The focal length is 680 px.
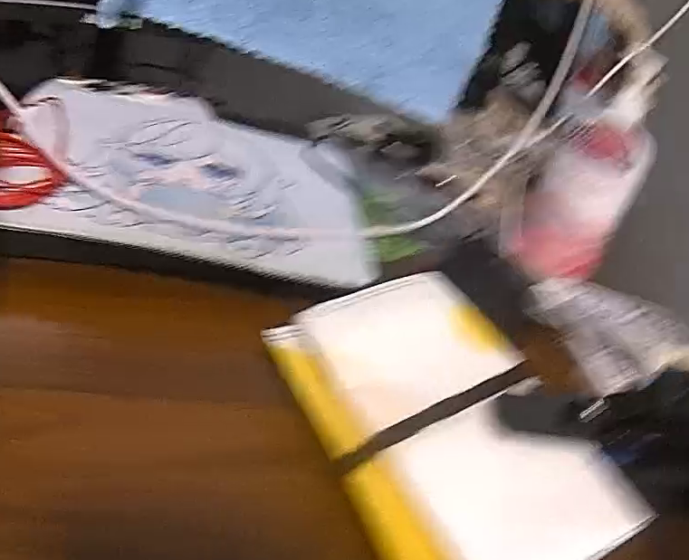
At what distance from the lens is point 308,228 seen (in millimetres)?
385

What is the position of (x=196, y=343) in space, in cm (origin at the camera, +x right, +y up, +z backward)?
(-7.1, -2.9, -31.8)

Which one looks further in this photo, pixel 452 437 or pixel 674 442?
pixel 452 437

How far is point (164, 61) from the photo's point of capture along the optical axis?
559mm

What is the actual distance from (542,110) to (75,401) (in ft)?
1.417

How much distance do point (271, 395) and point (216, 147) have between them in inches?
7.93

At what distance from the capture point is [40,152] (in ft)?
1.179

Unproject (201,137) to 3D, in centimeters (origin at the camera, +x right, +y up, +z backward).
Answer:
(-9.6, 10.0, -44.6)

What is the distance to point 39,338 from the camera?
28.4 centimetres

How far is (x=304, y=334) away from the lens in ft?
1.044

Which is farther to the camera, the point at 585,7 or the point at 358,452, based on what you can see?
the point at 585,7

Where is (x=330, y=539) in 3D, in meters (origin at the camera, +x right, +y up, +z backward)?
(-0.006, -0.097, -0.239)

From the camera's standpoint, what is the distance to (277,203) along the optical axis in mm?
401

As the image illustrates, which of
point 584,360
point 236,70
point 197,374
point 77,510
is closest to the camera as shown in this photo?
point 77,510

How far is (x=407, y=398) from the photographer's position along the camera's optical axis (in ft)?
0.961

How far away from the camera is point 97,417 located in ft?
0.836

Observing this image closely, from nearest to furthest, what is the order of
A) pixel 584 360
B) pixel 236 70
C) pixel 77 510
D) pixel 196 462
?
1. pixel 77 510
2. pixel 196 462
3. pixel 584 360
4. pixel 236 70

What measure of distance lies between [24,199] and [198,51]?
0.927 ft

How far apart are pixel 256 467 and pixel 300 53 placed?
13.32 inches

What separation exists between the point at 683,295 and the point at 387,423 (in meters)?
0.349

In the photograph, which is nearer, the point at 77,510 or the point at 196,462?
the point at 77,510

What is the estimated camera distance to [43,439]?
23.5 centimetres

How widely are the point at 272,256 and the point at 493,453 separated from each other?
155mm
